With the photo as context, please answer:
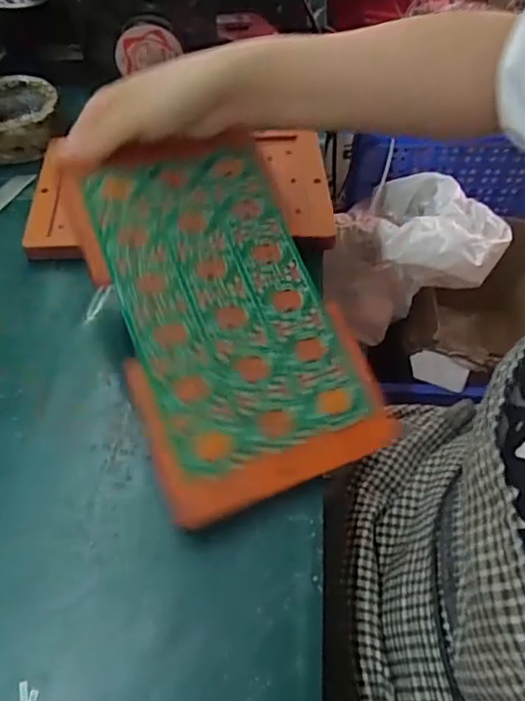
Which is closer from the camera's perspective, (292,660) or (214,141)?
(292,660)

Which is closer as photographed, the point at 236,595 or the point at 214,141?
the point at 236,595

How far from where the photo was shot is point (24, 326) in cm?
41.3

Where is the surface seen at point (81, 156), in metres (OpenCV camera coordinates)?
(-0.113, -0.120, 0.356)

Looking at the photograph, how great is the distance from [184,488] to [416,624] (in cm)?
16.2

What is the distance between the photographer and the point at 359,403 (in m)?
0.361

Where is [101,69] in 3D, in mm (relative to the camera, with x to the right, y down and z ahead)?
(-164, -285, 580)

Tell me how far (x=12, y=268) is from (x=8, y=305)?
0.040 metres

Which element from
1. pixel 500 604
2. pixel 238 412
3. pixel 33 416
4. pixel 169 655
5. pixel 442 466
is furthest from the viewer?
pixel 442 466

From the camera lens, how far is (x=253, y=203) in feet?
1.277

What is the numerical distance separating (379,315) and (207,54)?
0.612m

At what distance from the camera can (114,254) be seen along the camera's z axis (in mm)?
352

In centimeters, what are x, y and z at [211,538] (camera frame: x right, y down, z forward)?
(-2.9, 10.1, 32.9)

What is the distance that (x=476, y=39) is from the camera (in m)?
0.385

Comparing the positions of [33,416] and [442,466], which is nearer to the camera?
[33,416]

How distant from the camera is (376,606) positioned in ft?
1.288

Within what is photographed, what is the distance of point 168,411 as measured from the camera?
32.9cm

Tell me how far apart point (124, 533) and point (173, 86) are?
26.3cm

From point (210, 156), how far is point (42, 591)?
278 millimetres

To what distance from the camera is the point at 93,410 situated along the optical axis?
37.7 cm

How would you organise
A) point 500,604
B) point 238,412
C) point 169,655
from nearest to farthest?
point 500,604 < point 169,655 < point 238,412

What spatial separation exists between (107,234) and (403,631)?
0.297 metres

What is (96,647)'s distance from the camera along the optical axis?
0.298 metres
